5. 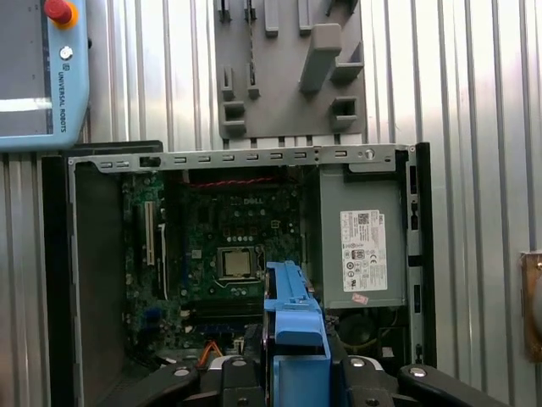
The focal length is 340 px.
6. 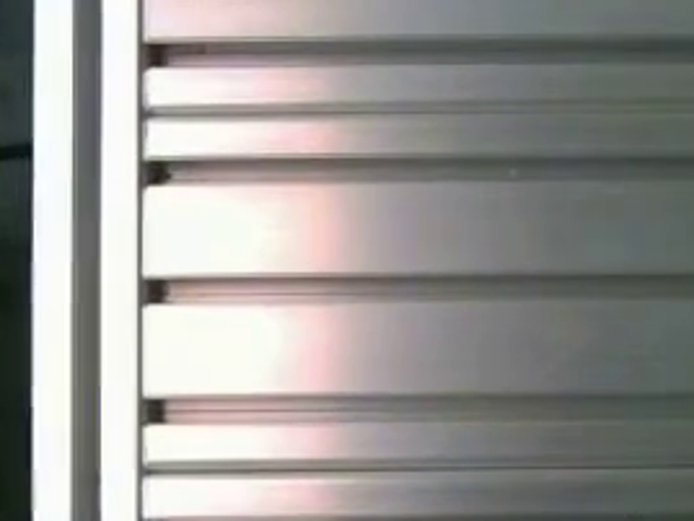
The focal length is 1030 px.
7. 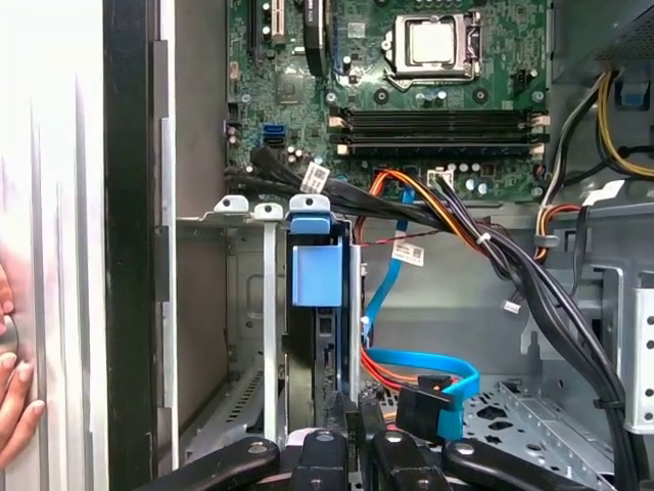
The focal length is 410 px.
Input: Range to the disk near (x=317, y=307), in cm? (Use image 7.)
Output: Looks like 18.0 cm.
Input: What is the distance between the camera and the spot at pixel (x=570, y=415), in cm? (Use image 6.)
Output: Around 32.9 cm.
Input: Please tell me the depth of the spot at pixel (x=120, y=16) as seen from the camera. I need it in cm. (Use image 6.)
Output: Approximately 36.6 cm.
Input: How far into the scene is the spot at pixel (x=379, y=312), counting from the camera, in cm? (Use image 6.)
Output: That's 34.1 cm.
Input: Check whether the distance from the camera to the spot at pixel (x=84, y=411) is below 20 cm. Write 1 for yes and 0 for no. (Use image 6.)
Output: 0
